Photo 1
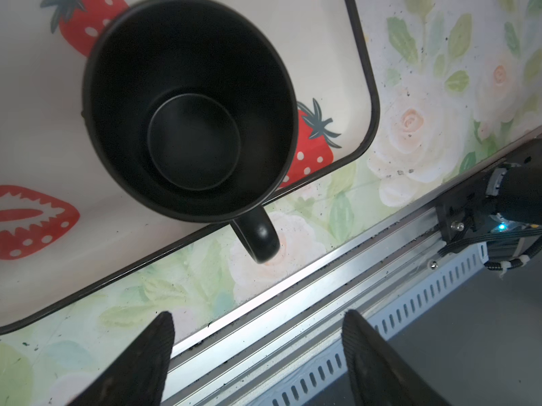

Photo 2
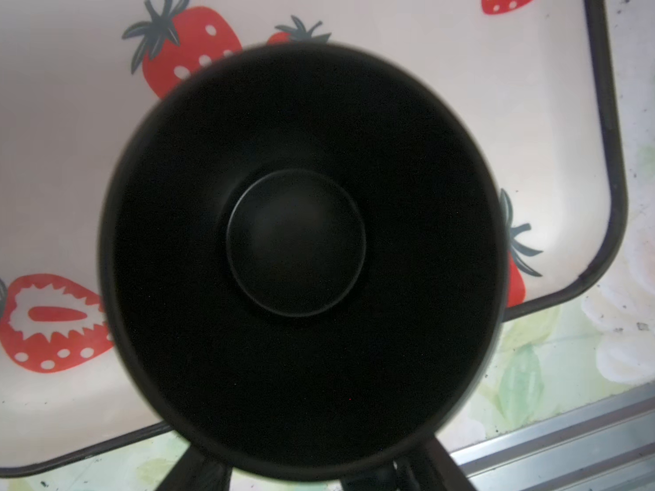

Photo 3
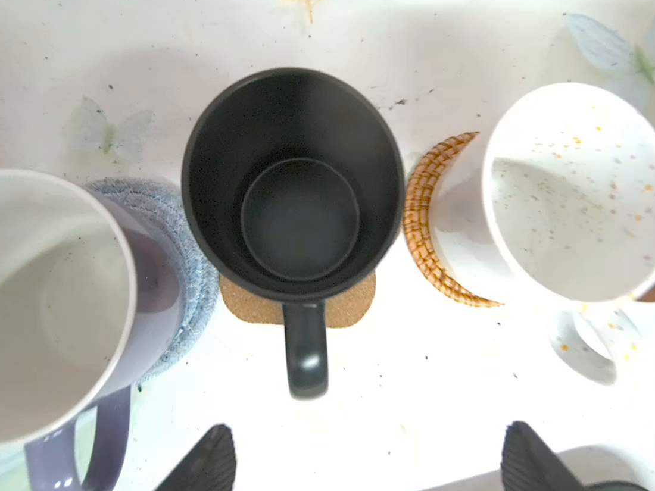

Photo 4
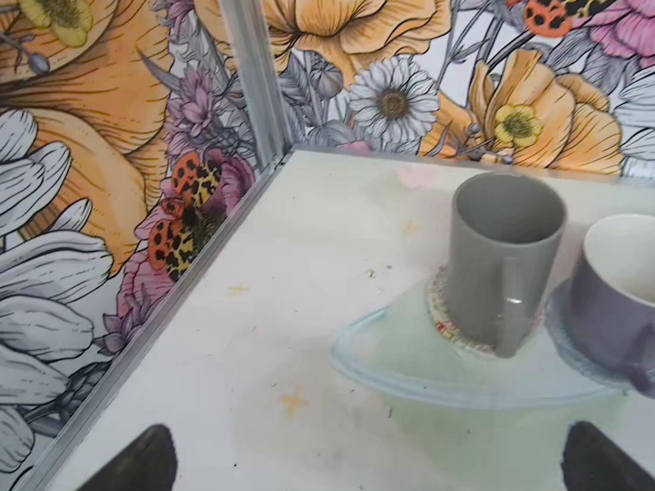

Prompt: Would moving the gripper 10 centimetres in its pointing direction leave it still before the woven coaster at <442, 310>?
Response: yes

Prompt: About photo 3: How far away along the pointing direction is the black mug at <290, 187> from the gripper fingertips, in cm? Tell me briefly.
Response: Around 16.0 centimetres forward.

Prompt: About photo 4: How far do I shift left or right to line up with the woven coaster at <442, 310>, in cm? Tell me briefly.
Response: For the woven coaster at <442, 310>: 6.8 centimetres to the right.

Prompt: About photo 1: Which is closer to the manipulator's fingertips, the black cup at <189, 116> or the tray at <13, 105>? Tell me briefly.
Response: The black cup is nearest.

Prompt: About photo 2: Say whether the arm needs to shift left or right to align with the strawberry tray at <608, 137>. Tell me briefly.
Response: It's right for the strawberry tray at <608, 137>.

